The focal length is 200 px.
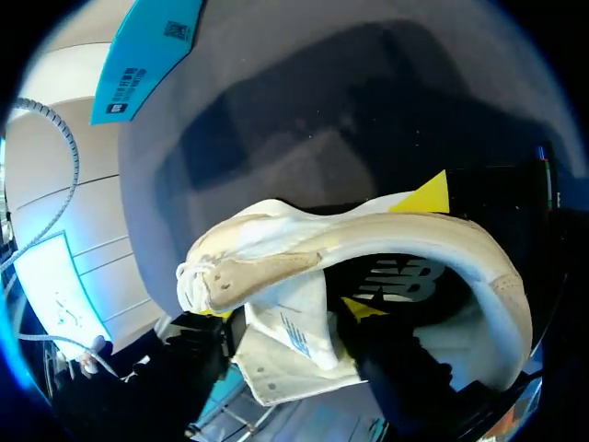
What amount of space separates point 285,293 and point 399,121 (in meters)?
0.134

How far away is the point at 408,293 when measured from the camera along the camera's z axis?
101mm

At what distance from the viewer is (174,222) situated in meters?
0.297

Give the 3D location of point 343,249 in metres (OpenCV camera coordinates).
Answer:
(0.018, 0.008, 0.066)

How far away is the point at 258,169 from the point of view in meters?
0.180

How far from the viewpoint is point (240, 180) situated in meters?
0.195

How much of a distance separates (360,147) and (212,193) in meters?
0.177

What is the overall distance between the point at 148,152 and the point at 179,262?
0.795 feet

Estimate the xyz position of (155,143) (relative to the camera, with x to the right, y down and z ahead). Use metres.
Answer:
(-0.267, -0.159, 0.281)

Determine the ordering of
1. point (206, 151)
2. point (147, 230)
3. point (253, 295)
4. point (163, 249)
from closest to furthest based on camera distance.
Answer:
point (253, 295) → point (206, 151) → point (163, 249) → point (147, 230)

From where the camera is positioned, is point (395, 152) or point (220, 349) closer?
point (220, 349)

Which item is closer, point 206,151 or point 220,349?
point 220,349

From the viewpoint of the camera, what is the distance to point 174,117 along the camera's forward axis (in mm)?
233

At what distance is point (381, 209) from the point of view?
0.407 ft

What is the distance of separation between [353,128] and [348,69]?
53 mm

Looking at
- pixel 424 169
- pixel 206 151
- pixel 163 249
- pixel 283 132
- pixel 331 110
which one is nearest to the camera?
pixel 424 169

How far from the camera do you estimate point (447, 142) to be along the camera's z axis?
0.096 m

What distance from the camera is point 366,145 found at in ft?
0.420

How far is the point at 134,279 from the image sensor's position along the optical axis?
3.915ft

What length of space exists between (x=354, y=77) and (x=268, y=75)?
0.278 ft

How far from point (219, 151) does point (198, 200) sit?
79mm

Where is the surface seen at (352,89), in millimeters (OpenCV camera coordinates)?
(46, -105, 118)

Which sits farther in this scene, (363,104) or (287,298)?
(363,104)
